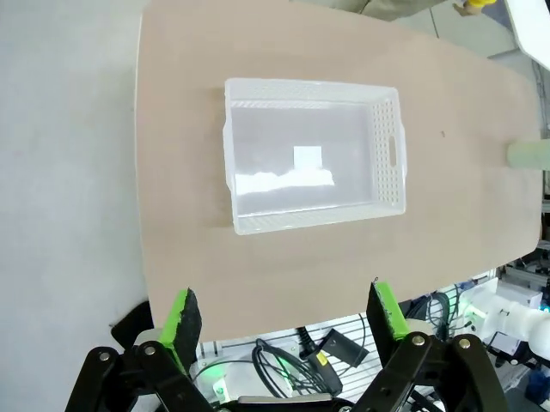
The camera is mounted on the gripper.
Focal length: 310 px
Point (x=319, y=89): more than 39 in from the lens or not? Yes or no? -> No
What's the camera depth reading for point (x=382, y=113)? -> 19.9 in
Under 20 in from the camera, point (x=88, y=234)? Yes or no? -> No
